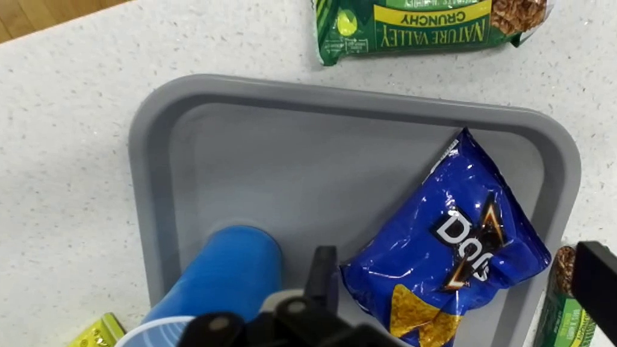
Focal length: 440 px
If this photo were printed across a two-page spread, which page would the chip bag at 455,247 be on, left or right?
Right
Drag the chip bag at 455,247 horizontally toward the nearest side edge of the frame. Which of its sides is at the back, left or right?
Left
